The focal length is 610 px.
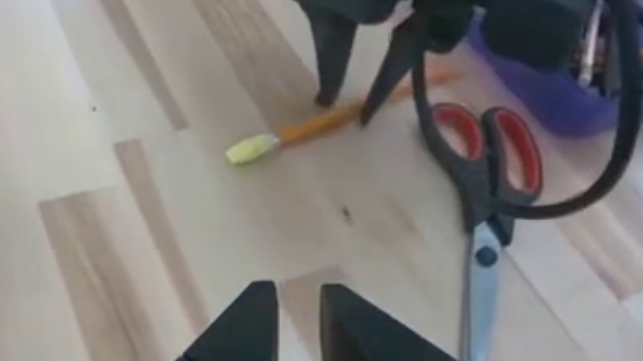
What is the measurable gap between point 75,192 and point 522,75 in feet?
0.97

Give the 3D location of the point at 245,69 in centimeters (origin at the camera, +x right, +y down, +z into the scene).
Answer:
(-4.7, -6.7, 36.3)

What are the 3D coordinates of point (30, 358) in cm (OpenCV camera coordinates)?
(-11.3, 6.9, 22.1)

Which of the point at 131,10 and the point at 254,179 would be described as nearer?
the point at 254,179

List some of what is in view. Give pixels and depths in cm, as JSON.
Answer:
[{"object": "red-handled scissors", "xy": [485, 159], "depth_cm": 36.4}]

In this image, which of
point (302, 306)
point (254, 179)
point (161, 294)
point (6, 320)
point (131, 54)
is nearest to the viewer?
point (6, 320)

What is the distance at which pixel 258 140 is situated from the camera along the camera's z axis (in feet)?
1.07

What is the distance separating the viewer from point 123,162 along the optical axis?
29.3 centimetres

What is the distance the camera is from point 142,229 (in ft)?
0.89

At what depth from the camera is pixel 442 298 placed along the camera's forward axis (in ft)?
1.00

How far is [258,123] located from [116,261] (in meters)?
0.12

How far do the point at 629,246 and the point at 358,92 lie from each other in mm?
180

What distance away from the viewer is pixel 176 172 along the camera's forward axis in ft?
0.98

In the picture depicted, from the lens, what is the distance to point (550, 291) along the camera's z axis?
33.0 cm

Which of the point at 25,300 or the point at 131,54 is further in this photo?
the point at 131,54

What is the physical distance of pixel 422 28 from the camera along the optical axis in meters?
0.30

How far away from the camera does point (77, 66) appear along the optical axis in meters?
0.32

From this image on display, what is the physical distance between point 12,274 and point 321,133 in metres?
0.18
